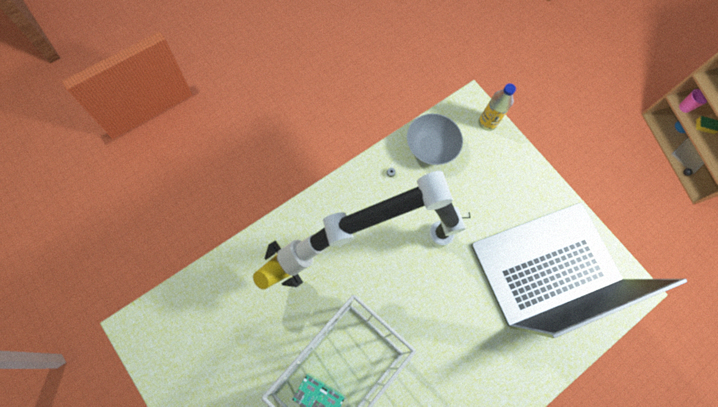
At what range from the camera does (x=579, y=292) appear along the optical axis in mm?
1294

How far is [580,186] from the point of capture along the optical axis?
235.9 centimetres

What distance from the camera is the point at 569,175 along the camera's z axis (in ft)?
7.79

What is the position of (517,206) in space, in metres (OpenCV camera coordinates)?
(0.453, 0.008, 1.376)

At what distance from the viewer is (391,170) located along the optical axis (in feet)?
4.50

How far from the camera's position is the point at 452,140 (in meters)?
1.41

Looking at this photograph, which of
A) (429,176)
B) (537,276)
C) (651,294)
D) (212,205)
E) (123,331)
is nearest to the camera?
(429,176)

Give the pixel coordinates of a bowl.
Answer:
(434, 139)

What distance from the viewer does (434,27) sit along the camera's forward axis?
2.61 metres

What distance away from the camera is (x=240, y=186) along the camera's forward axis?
2.24 metres

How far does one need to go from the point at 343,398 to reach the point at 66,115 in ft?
6.69

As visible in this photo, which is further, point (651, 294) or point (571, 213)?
point (571, 213)

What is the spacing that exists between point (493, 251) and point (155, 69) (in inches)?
63.78

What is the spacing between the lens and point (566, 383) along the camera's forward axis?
4.028 feet

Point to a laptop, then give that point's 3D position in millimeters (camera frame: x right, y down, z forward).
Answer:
(558, 275), at (539, 193, 1305)

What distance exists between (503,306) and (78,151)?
2015mm

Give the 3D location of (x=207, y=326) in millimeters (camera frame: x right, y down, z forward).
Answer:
(-382, 310, 1214)

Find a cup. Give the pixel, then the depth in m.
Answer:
(269, 274), 1.099 m

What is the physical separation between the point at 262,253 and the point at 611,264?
95.3 cm

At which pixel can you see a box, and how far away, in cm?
[317, 393], 103.0 cm

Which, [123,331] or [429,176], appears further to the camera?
[123,331]
